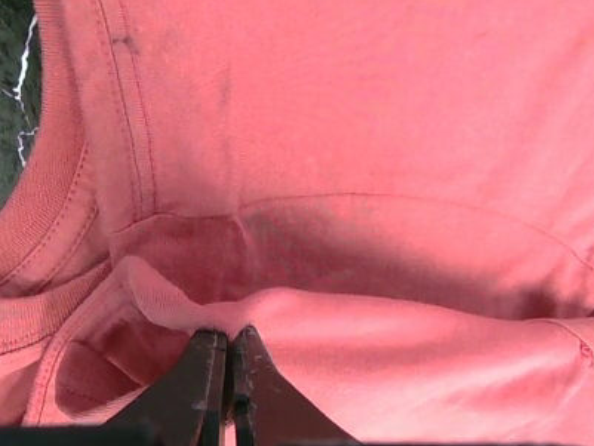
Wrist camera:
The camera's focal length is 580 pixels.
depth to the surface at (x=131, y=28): 17 centimeters
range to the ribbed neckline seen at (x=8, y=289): 17 centimeters
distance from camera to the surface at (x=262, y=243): 20 centimeters
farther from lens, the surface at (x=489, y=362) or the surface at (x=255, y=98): the surface at (x=489, y=362)
